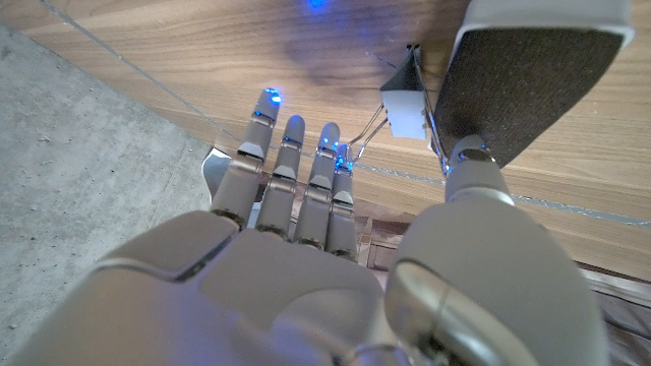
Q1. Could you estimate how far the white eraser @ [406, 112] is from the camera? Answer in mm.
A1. 141

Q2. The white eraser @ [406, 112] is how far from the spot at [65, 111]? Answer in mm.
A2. 624

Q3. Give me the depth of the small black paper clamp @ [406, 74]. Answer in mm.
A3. 130

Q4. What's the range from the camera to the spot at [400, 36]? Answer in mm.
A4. 132

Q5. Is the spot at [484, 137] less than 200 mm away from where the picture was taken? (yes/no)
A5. Yes.

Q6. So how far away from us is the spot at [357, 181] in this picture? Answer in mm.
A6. 458

